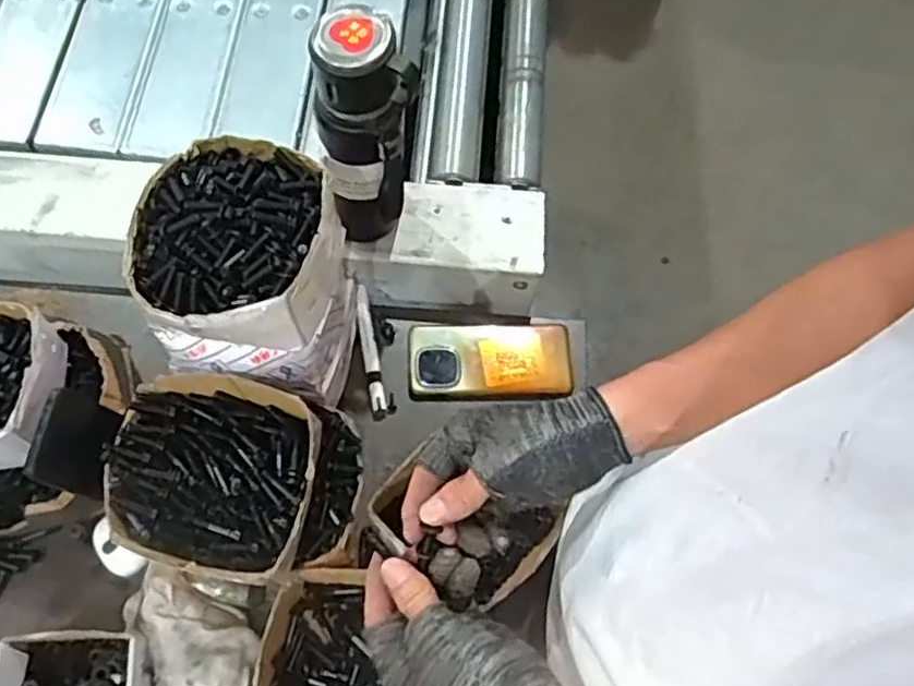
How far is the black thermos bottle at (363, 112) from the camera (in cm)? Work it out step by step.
Edge pixels: (357, 8), (370, 245)
Actual span parallel to the image plane ≈ 21.4 cm
Span in the image = √((370 - 357)² + (245 - 8)²) = 237 px
Focal length ≈ 730 px
Depth = focal length · actual span / span in the image = 730 · 21.4 / 237 = 65.9 cm
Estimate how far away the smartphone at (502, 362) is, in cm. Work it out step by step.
Edge pixels: (408, 363), (573, 360)
Actual span parallel to the image plane ≈ 17.0 cm
Span in the image = √((573 - 408)² + (363 - 360)²) = 165 px
Depth = focal length · actual span / span in the image = 730 · 17.0 / 165 = 75.2 cm
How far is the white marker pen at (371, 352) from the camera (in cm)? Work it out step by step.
Edge pixels: (357, 287), (383, 420)
Actual span parallel to the image plane ≈ 14.1 cm
Span in the image = √((383 - 357)² + (420 - 287)²) = 136 px
Depth = focal length · actual span / span in the image = 730 · 14.1 / 136 = 75.7 cm
